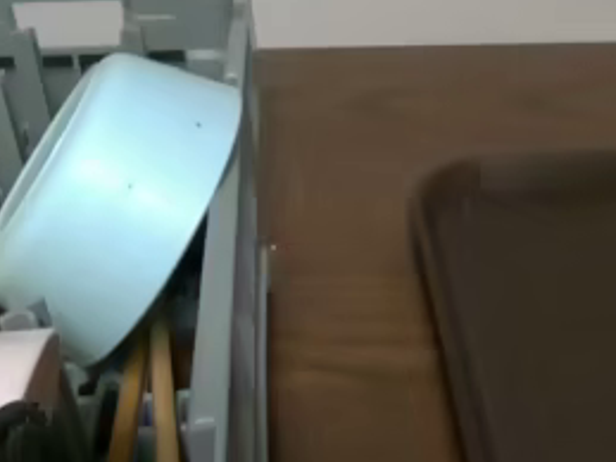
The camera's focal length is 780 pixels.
camera to the surface at (236, 356) distance pls
A: 155 mm B: 109 mm C: 315 mm D: 221 mm
Answer:
D
Who is nearer to the camera, the surface at (588, 201) or the surface at (357, 75)?
A: the surface at (357, 75) B: the surface at (588, 201)
Answer:
B
How much distance separates the camera from the surface at (491, 13)?
A: 357 mm B: 586 mm C: 962 mm D: 1579 mm
Answer:
B
What is the true 3D distance from the surface at (588, 201) to the surface at (491, 13)?
A: 237 mm B: 506 mm
Answer:
A
At what distance from the camera does the surface at (36, 132) appear?
A: 465 mm B: 835 mm C: 259 mm D: 145 mm
Answer:
A
What's the distance between the surface at (36, 132) and the surface at (236, 356)?
A: 571 mm B: 294 mm
Answer:
B
